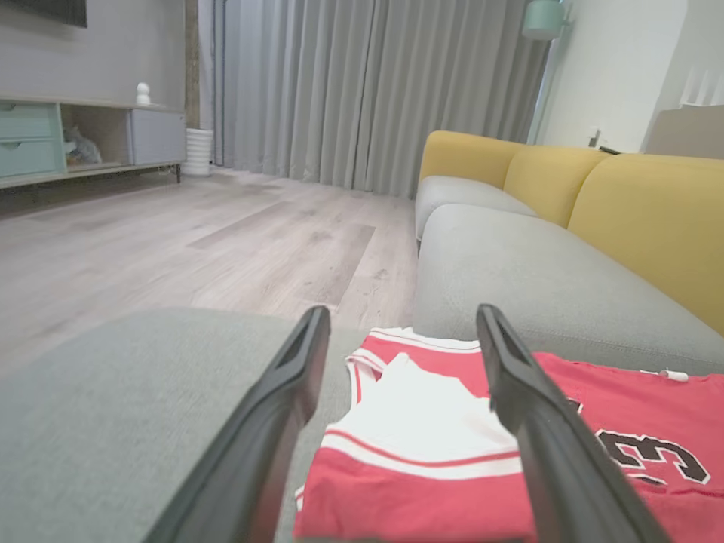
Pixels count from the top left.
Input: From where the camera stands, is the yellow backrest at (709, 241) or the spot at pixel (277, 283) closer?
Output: yellow backrest at (709, 241)
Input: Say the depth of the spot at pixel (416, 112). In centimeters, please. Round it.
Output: 338
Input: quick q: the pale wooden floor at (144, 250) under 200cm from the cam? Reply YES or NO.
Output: YES
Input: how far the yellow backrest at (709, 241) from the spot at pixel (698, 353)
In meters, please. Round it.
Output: 0.38
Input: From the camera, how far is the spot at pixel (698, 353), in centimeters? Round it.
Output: 53
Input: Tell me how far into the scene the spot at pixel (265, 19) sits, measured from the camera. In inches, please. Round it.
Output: 130
